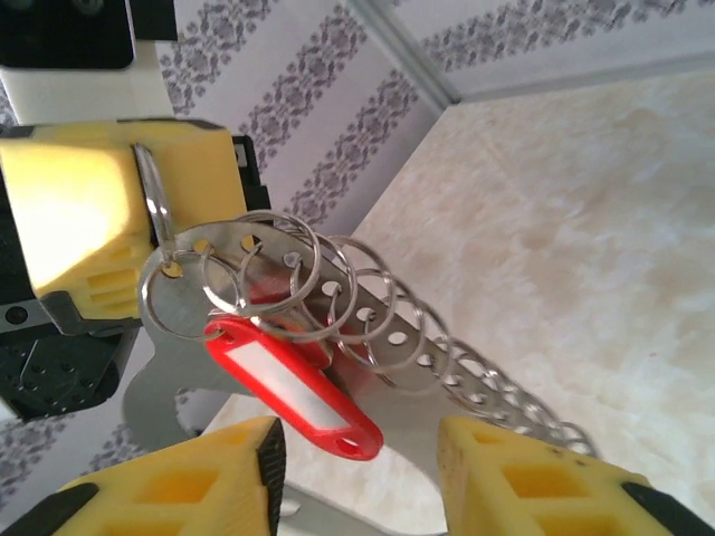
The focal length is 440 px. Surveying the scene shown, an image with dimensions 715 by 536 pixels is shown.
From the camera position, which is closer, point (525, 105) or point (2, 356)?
point (2, 356)

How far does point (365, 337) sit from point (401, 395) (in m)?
0.020

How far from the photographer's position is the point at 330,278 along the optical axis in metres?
0.090

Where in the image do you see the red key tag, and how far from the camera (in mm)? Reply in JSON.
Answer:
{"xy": [293, 390], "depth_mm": 94}

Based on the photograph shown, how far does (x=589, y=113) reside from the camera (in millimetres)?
473

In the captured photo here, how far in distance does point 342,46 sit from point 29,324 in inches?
26.63

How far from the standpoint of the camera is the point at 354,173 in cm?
76.2

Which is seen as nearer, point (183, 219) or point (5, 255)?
point (183, 219)

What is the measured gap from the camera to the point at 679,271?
309 mm

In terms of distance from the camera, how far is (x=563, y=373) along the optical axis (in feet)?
1.079

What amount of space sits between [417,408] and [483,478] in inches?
1.58

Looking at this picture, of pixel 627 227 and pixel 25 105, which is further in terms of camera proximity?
pixel 627 227

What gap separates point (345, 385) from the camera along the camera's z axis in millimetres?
99

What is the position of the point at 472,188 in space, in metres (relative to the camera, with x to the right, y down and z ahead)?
(0.144, -0.107, 0.556)

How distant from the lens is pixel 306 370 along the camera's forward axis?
0.091m

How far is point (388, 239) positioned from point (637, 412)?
0.406 meters

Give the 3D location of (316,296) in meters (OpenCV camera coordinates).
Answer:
(-0.008, 0.005, 0.090)

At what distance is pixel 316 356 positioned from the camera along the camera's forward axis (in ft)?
0.300
